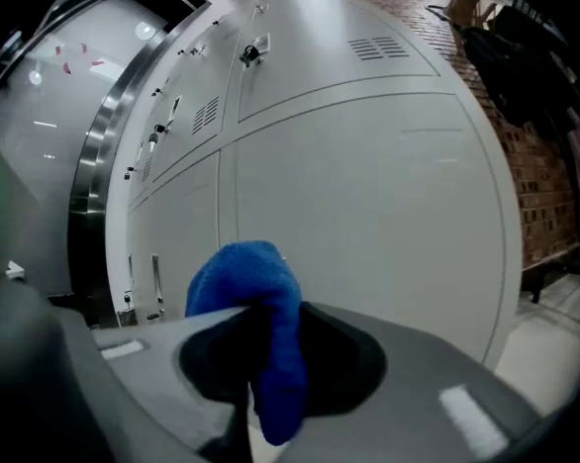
<question>Guess how far the blue cloth at 248,284 is from the lens. (Unit: inches)</question>
<answer>3.6 inches</answer>
<question>How long would a straight line from the blue cloth at 248,284 to the spot at pixel 337,149 be, in inches?</question>
<answer>5.2 inches</answer>
<question>Which is farther from the spot the photo was taken from, the spot at pixel 369,135 or the spot at pixel 271,335?</question>
<answer>the spot at pixel 369,135</answer>
<question>Give the depth of the spot at pixel 196,98 relative to the camera. (Unit: inches)</question>
<answer>9.2 inches</answer>
<question>From this vantage point, how far off is the spot at pixel 337,149, in inches?</question>
<answer>4.8 inches</answer>
<question>What's the camera depth reading for the spot at pixel 212,209, in inches?</question>
<answer>7.0 inches</answer>
